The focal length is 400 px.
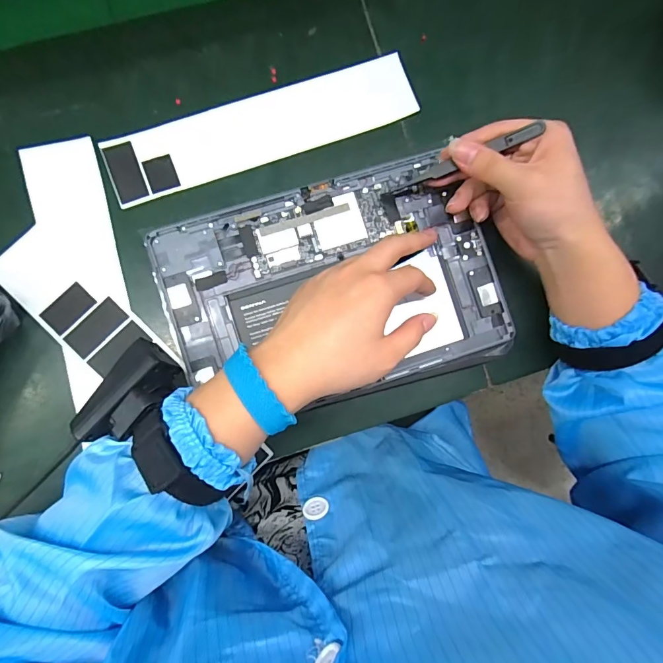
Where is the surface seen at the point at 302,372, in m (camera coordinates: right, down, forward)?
(-0.018, 0.025, 0.242)

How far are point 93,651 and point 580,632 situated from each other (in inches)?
10.02

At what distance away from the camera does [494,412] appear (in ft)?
3.595

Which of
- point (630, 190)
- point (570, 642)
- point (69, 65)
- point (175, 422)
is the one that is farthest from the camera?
point (630, 190)

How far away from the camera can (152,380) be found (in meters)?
0.260

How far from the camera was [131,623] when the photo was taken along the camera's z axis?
0.233 m

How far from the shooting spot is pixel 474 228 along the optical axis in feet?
1.083

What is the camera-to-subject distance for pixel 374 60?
0.357m

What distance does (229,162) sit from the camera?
34.9cm

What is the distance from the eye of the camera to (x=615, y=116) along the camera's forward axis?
14.80 inches

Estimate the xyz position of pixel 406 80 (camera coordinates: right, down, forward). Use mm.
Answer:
(65, -218, 352)

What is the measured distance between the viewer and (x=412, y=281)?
0.272 metres

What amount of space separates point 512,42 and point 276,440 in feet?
1.336

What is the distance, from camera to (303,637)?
200 mm

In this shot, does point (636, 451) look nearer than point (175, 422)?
No

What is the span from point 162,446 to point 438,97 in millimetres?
360

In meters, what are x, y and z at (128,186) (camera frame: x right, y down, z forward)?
(-0.170, -0.121, 0.338)

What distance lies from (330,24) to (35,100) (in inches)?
10.09

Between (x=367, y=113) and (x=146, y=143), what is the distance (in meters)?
0.191

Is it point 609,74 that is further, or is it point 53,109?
point 609,74

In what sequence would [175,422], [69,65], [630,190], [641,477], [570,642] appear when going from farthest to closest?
[630,190], [69,65], [641,477], [175,422], [570,642]

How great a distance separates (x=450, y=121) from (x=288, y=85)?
146 mm
